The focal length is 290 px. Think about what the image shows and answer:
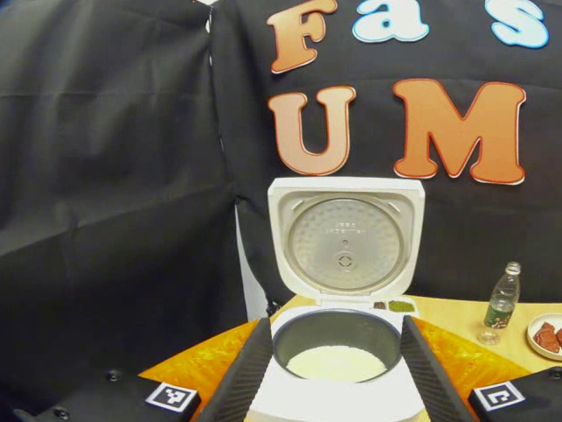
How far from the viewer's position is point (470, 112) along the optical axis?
56.9cm

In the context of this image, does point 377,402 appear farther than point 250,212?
No

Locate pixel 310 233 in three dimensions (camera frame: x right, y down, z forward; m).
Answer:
(0.050, 0.043, 0.475)

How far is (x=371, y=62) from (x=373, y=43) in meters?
0.081

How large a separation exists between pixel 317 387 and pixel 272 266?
3.206ft

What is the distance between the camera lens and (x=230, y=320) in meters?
1.231

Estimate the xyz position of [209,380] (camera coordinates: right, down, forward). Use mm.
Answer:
(-31, 73, 87)

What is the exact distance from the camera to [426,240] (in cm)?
74.0

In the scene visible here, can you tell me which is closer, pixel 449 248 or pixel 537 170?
pixel 537 170

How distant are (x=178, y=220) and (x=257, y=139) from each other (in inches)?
18.92

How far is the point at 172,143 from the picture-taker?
0.923 metres

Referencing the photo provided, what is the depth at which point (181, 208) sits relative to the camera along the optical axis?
0.952 meters

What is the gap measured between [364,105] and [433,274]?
63.2 centimetres

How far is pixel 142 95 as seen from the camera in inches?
31.02

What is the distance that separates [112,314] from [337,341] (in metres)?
0.652

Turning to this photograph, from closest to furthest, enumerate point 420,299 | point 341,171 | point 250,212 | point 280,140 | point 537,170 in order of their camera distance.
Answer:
point 537,170 < point 420,299 < point 341,171 < point 280,140 < point 250,212

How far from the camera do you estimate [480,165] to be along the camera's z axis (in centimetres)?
59.0

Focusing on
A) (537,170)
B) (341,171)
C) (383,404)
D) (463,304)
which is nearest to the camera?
(383,404)

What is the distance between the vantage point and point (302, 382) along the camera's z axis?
0.975 ft

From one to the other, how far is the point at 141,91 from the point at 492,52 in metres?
1.084

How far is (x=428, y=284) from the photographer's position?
763 mm

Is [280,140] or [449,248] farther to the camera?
[280,140]

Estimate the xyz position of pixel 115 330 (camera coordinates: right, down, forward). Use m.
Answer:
(-0.528, 0.403, 0.677)
